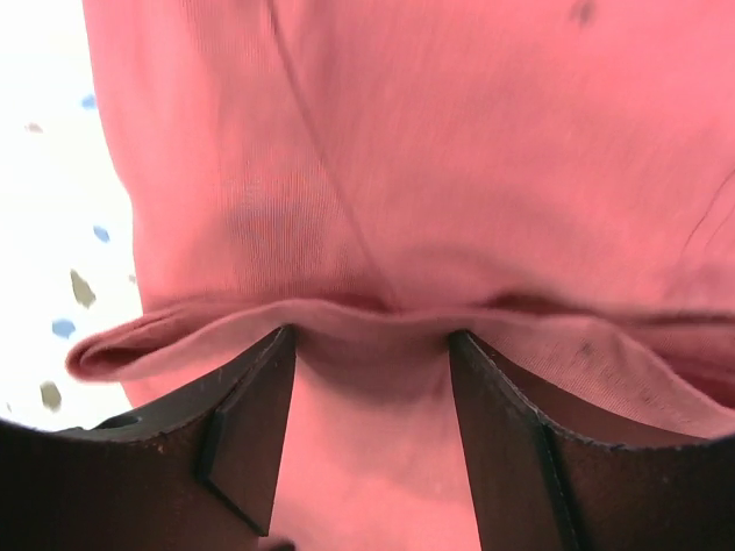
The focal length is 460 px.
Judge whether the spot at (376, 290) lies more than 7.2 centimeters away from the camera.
Yes.
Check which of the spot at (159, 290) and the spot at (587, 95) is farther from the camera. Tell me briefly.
That would be the spot at (159, 290).
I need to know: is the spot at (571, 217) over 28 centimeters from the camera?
No.
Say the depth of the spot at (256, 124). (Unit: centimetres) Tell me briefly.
It's roughly 13.5 centimeters from the lens.
